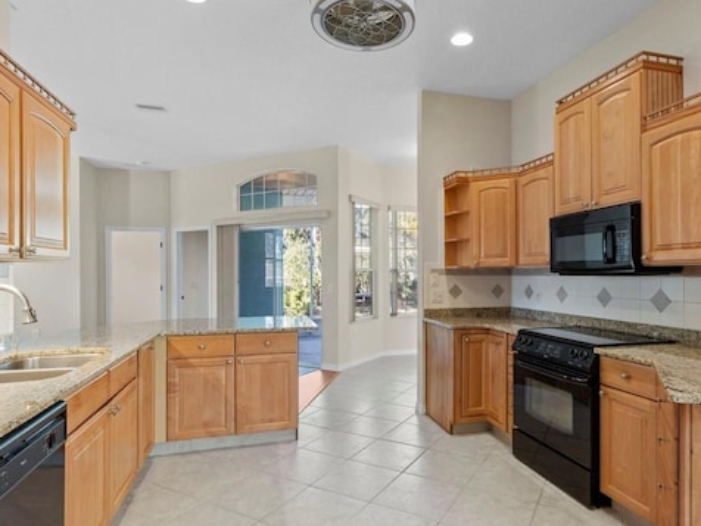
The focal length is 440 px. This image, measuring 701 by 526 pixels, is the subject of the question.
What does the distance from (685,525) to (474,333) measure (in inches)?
77.8

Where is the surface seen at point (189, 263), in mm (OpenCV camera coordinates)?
(-2553, 13, 7385)

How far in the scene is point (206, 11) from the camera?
2.96 meters

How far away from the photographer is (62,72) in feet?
12.9

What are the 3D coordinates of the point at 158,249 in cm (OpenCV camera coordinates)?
(-307, -20, 750)

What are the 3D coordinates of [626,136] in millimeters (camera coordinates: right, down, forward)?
(1545, -706, 2366)

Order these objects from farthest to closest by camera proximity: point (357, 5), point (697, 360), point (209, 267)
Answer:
point (209, 267) > point (357, 5) > point (697, 360)

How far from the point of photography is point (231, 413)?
129 inches

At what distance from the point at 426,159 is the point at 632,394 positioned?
2666mm

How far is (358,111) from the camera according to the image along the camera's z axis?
4.65 meters

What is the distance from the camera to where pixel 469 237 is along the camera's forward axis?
370 centimetres

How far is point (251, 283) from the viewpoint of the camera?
763cm

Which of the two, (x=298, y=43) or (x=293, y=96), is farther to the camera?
(x=293, y=96)

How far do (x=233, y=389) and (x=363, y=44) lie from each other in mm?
2504

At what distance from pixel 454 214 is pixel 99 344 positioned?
279 centimetres

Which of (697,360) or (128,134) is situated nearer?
(697,360)

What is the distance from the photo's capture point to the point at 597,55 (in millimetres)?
3136

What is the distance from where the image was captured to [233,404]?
329 centimetres

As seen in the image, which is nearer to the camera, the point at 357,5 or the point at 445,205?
the point at 357,5

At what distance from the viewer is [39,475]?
150 centimetres

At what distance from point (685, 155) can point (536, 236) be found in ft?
4.27

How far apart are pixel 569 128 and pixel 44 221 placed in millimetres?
3066

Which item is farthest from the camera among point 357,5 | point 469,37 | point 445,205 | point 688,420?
point 445,205
